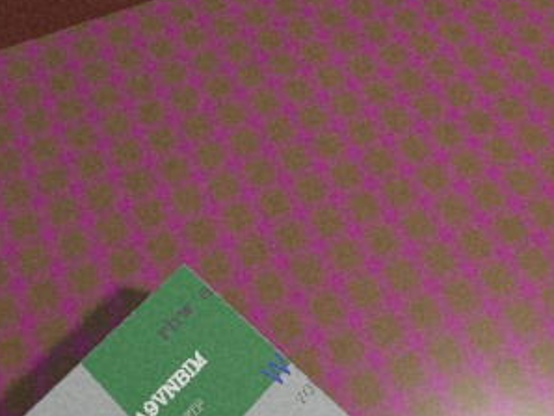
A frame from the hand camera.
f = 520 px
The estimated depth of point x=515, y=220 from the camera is 29.6cm.
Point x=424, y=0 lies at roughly 37.1cm from the camera.
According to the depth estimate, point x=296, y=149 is 31.9cm from the camera.
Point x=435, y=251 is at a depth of 28.8cm.
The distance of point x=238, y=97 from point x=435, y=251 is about 15.5cm.
